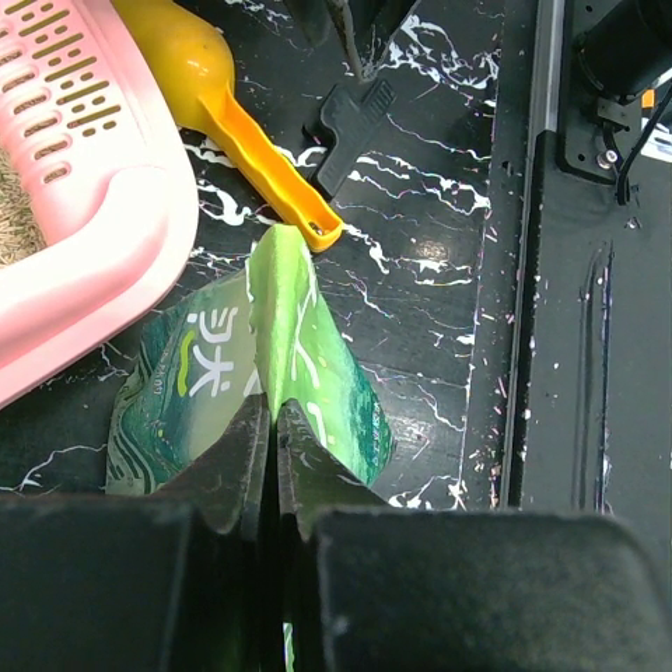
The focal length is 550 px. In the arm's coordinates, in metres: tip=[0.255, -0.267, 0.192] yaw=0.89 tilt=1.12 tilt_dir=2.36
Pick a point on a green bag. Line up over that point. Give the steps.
Green bag: pixel (198, 350)
Going straight down, the gripper lands at: (209, 446)
Gap right in the picture ≈ -0.020 m
Gap up in the picture ≈ 0.024 m
Picture right, in the arm's axes = (cos(yaw), sin(yaw)) = (cos(0.89), sin(0.89)) = (0.629, 0.777)
Picture up, in the arm's axes = (-sin(yaw), cos(yaw)) = (-0.777, 0.629)
Move = gap right · picture right + gap up · picture up = -0.020 · (0.629, 0.777) + 0.024 · (-0.777, 0.629) = (-0.031, 0.000) m
New position = tip + move = (0.255, -0.267) + (-0.031, 0.000) = (0.224, -0.267) m
Length of the move = √((-0.031)² + 0.000²) = 0.031 m
Lined up before the move (within 0.02 m)? 0.031 ≥ 0.02, so no
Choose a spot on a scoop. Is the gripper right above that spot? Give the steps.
Scoop: pixel (188, 56)
Going straight down, the gripper lands at: (209, 446)
Gap right in the picture ≈ -0.028 m
Gap up in the picture ≈ 0.223 m
Picture right, in the arm's axes = (cos(yaw), sin(yaw)) = (cos(0.89), sin(0.89)) = (0.629, 0.777)
Picture up, in the arm's axes = (-sin(yaw), cos(yaw)) = (-0.777, 0.629)
Move = gap right · picture right + gap up · picture up = -0.028 · (0.629, 0.777) + 0.223 · (-0.777, 0.629) = (-0.191, 0.119) m
New position = tip + move = (0.255, -0.267) + (-0.191, 0.119) = (0.064, -0.148) m
Length of the move = √((-0.191)² + 0.119²) = 0.225 m
Lined up (within 0.02 m)? 0.225 ≥ 0.02, so no
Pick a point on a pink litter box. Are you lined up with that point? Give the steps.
Pink litter box: pixel (55, 69)
Going straight down, the gripper lands at: (209, 446)
Gap right in the picture ≈ -0.088 m
Gap up in the picture ≈ 0.161 m
Picture right, in the arm's axes = (cos(yaw), sin(yaw)) = (cos(0.89), sin(0.89)) = (0.629, 0.777)
Picture up, in the arm's axes = (-sin(yaw), cos(yaw)) = (-0.777, 0.629)
Move = gap right · picture right + gap up · picture up = -0.088 · (0.629, 0.777) + 0.161 · (-0.777, 0.629) = (-0.180, 0.033) m
New position = tip + move = (0.255, -0.267) + (-0.180, 0.033) = (0.075, -0.234) m
Length of the move = √((-0.180)² + 0.033²) = 0.183 m
Lined up (within 0.02 m)? 0.183 ≥ 0.02, so no
